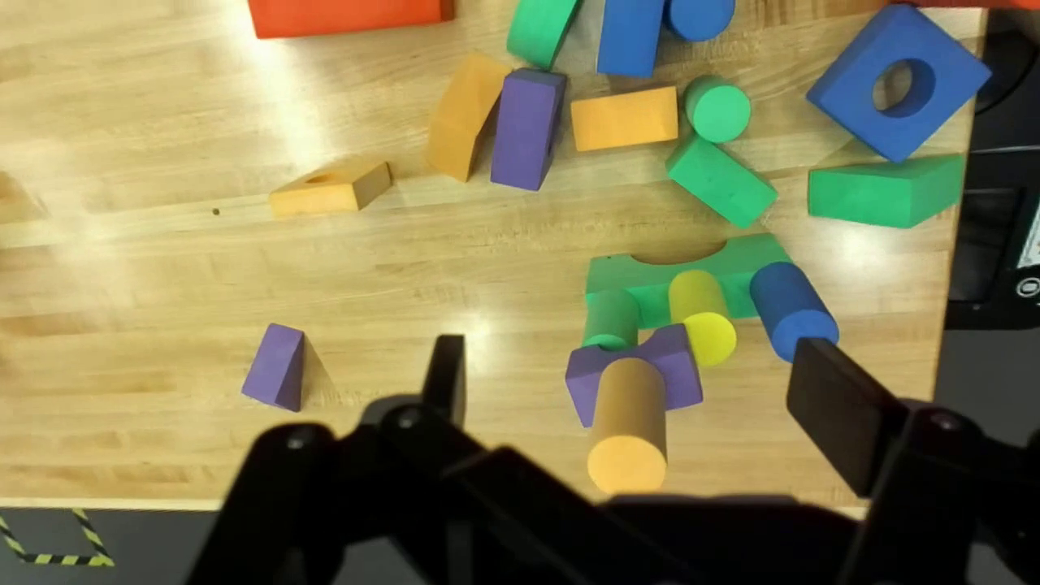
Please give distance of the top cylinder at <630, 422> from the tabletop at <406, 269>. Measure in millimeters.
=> Approx. 325 millimeters.
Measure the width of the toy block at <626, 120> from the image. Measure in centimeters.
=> Approx. 3.7 centimeters.
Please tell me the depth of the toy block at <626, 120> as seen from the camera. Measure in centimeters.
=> Approx. 43.2 centimeters.
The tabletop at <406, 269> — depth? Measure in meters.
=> Approx. 0.556 meters.
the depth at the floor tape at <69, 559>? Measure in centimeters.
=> Approx. 238.9 centimeters.
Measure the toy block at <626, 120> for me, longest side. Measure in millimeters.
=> Approx. 76 millimeters.
